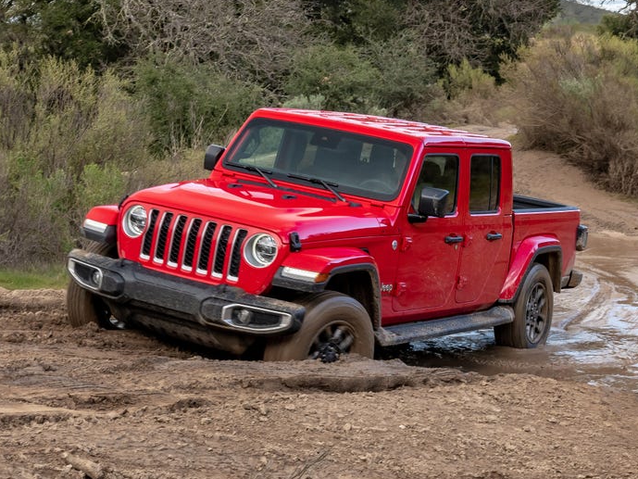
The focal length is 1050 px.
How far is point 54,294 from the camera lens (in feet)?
30.3

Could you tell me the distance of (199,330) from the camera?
689cm

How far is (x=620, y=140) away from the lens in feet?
69.9

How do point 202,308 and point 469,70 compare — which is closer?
point 202,308

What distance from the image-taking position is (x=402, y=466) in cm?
519

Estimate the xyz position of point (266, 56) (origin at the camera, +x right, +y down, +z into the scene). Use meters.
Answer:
(-1.16, -4.01, 22.91)

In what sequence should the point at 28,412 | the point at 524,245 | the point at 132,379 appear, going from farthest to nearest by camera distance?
the point at 524,245, the point at 132,379, the point at 28,412

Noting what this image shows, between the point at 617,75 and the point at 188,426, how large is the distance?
19.8 m

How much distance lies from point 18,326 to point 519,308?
4.39m

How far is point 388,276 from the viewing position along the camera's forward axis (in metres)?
7.64

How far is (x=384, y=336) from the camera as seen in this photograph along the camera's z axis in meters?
7.52

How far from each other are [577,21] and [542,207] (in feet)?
118

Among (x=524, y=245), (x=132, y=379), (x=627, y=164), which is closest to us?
(x=132, y=379)

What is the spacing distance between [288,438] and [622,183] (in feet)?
56.7

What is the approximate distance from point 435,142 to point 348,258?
1653mm

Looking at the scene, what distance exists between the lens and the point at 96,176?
40.3 feet

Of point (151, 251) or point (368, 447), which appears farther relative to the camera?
point (151, 251)

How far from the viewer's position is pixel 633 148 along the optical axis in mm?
21035

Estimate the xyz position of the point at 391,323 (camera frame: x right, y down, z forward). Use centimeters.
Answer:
(54, 63, 791)

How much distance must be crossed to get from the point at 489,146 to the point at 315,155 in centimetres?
165

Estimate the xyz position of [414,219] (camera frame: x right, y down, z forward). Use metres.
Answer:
(0.70, -0.15, 7.75)

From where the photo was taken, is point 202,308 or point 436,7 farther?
point 436,7

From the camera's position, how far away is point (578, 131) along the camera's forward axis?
2225 cm
